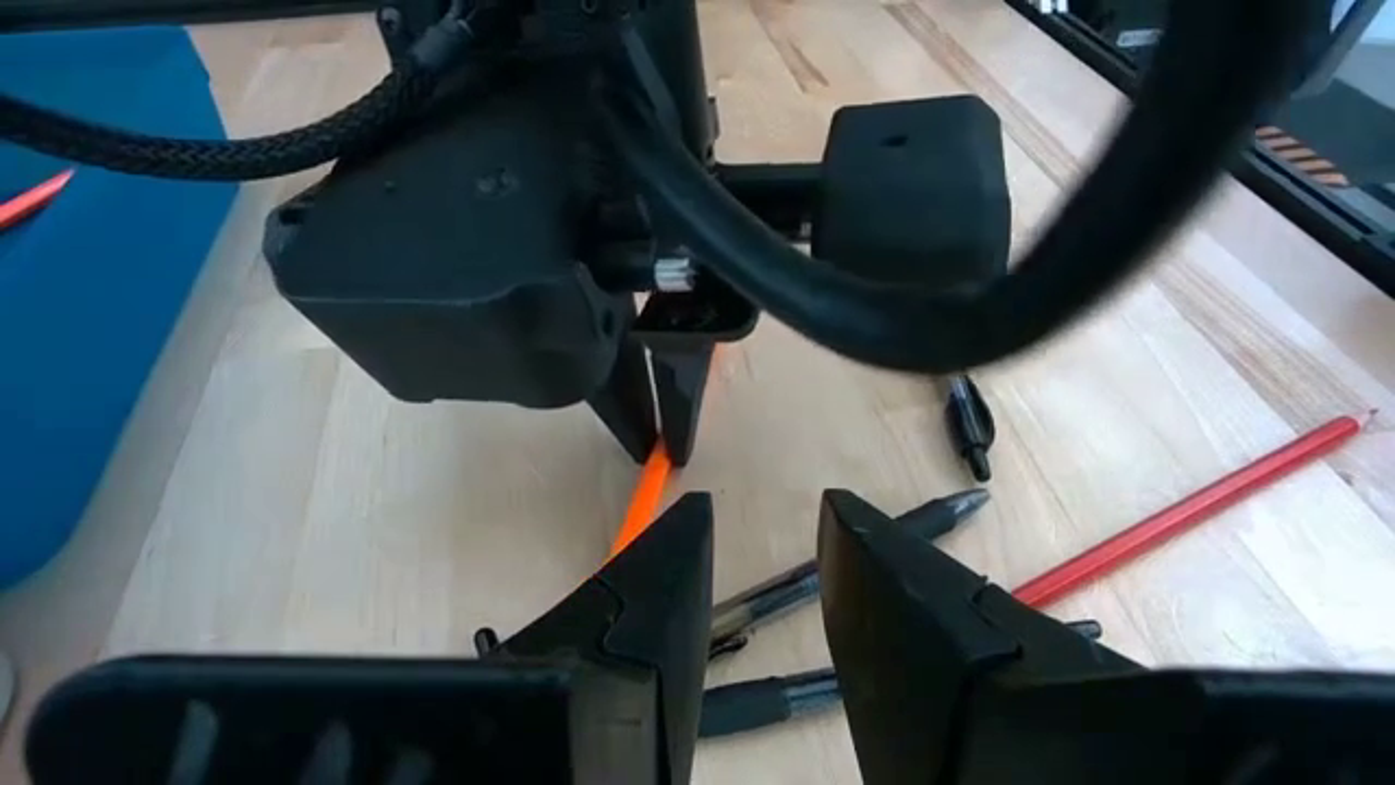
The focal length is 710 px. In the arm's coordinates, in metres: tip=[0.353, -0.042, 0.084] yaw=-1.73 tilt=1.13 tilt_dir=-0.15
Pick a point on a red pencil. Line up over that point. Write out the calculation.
Red pencil: pixel (1208, 502)
Spot straight below the gripper: (751, 728)
Offset right in the picture ≈ 0.144 m
Offset up in the picture ≈ 0.067 m
Picture right, in the arm's axes = (cos(yaw), sin(yaw)) = (cos(-1.73), sin(-1.73)) = (-0.159, -0.987)
Picture up, in the arm's axes = (-sin(yaw), cos(yaw)) = (0.987, -0.159)
Move = offset right * picture right + offset up * picture up = 0.144 * (-0.159, -0.987) + 0.067 * (0.987, -0.159) = (0.043, -0.153) m
Target = tip + move = (0.353, -0.042) + (0.043, -0.153) = (0.396, -0.195) m
Length of the move = sqrt(0.043^2 + (-0.153)^2) = 0.159 m
Lined up to begin with (within 0.02 m)? 0.159 >= 0.02, so no
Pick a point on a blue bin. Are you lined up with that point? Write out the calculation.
Blue bin: pixel (103, 254)
Spot straight below the gripper: (751, 728)
Offset right in the picture ≈ -0.212 m
Offset up in the picture ≈ 0.134 m
Picture right, in the arm's axes = (cos(yaw), sin(yaw)) = (cos(-1.73), sin(-1.73)) = (-0.159, -0.987)
Picture up, in the arm's axes = (-sin(yaw), cos(yaw)) = (0.987, -0.159)
Move = offset right * picture right + offset up * picture up = -0.212 * (-0.159, -0.987) + 0.134 * (0.987, -0.159) = (0.166, 0.188) m
Target = tip + move = (0.353, -0.042) + (0.166, 0.188) = (0.519, 0.146) m
Length of the move = sqrt(0.166^2 + 0.188^2) = 0.251 m
Lined up (within 0.02 m)? 0.251 >= 0.02, so no
